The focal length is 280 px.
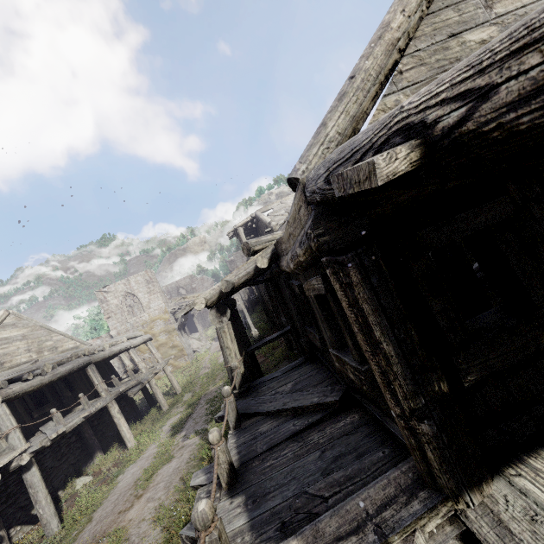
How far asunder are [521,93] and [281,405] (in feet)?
17.4

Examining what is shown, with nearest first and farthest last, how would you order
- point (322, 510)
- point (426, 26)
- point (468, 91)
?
point (468, 91) < point (322, 510) < point (426, 26)

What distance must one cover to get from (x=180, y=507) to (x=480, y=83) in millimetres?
9618

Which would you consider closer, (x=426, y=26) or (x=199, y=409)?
(x=426, y=26)

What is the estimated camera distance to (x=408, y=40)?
3243 millimetres

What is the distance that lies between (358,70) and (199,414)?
577 inches

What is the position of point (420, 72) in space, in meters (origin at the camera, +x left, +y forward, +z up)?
(-1.77, 3.28, 2.36)

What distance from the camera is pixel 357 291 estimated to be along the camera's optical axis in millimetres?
2436

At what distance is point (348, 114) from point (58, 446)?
681 inches

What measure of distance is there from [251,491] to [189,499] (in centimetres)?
477

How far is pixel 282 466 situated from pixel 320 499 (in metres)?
0.89

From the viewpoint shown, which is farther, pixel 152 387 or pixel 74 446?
pixel 152 387

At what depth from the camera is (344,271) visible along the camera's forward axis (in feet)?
8.16

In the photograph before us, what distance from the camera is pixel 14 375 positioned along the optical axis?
11.0 m

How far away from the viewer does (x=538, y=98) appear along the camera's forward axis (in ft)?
2.42

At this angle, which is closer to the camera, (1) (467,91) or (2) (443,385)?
(1) (467,91)

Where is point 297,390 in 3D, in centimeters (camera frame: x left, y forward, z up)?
(-52, 567, -243)

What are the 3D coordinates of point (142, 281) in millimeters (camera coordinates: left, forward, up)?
(14212, 30260, -994)

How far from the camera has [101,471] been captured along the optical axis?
12.6 meters

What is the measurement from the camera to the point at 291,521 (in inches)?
111

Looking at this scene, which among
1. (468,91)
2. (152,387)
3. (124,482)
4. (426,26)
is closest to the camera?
(468,91)

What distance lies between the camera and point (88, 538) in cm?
752

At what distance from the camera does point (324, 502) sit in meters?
2.84
